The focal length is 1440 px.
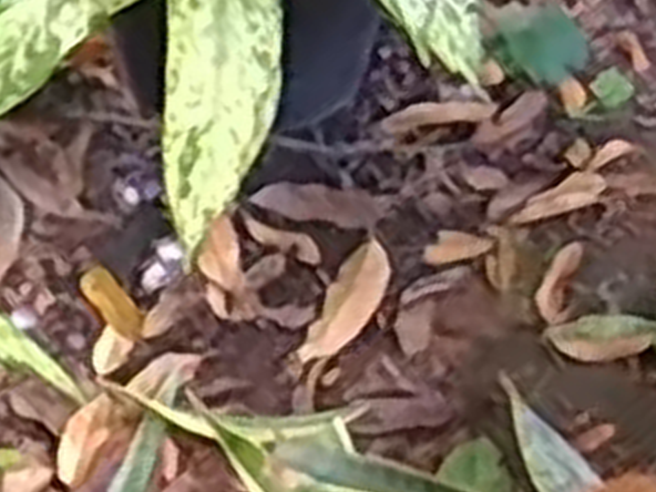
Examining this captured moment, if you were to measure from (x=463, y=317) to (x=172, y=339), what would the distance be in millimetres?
239

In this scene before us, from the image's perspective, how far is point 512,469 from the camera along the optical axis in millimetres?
1057

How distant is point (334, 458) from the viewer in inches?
42.72

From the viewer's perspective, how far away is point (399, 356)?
1176 millimetres

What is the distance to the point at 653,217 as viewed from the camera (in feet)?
4.041

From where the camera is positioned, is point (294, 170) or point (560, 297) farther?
point (294, 170)

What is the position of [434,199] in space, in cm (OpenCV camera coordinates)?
(9.6, -4.2, 128.8)

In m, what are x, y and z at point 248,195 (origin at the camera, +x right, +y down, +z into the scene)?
(-0.070, -0.045, 1.310)

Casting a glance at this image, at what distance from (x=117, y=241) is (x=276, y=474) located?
0.288m

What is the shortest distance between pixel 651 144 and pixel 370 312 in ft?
1.039

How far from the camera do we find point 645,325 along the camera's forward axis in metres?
1.137

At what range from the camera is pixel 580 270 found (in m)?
1.197

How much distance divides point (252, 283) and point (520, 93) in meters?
0.324

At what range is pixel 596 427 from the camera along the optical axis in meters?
1.071

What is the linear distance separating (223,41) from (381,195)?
322mm

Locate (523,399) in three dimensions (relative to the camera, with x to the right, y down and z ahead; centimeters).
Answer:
(15.0, 11.8, 110.0)

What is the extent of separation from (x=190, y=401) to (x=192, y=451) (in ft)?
0.122

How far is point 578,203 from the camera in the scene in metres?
1.259

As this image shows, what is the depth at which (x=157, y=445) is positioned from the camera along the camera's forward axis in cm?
112.8

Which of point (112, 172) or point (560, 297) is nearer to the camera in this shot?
point (560, 297)
